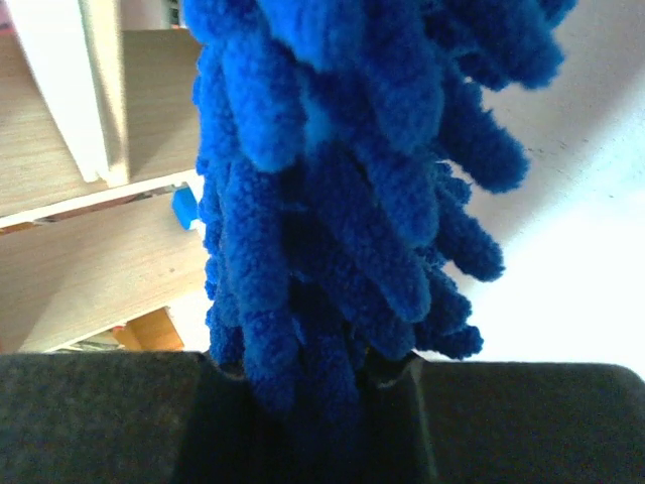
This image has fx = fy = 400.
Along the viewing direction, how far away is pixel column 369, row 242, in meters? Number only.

0.070

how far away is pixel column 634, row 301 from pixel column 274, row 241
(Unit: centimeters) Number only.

15.3

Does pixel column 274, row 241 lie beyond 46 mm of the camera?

Yes.

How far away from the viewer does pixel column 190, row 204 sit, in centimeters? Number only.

50.4

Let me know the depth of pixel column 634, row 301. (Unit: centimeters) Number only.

15.1

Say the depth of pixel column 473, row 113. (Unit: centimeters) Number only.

6.8

